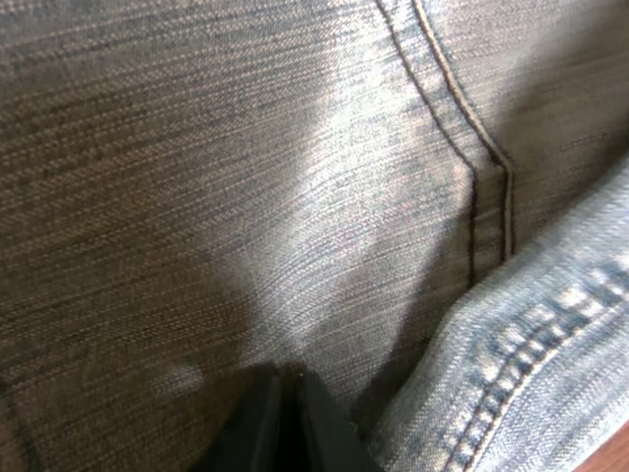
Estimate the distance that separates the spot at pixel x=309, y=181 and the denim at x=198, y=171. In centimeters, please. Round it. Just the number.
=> 2
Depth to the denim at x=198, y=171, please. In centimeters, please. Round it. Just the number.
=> 8
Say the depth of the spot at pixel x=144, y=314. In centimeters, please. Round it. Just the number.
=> 8
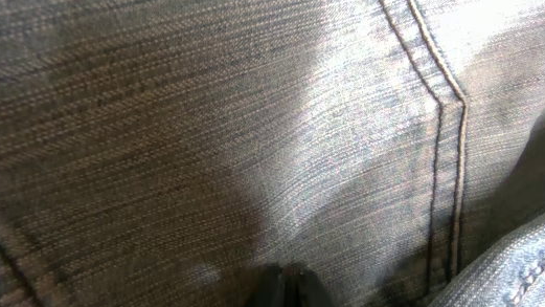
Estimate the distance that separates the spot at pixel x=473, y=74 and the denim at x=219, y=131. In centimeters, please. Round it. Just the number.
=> 8
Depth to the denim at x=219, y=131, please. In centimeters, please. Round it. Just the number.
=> 8
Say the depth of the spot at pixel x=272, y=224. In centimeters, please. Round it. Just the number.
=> 9
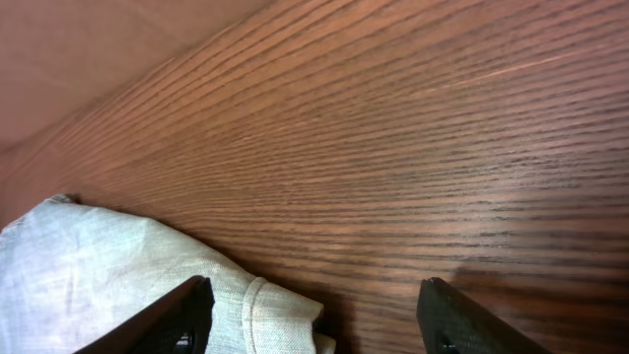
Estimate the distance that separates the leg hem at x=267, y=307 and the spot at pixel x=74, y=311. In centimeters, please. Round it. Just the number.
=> 23
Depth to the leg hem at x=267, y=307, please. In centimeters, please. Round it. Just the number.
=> 14
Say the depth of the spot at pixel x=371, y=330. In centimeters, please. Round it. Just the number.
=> 14
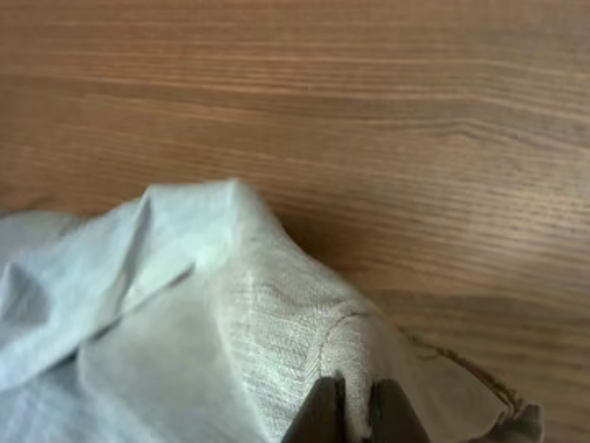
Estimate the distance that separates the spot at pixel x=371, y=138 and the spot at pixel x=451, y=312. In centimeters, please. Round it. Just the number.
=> 11
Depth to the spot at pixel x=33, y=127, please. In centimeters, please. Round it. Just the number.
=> 45
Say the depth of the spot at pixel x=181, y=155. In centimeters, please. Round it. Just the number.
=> 38
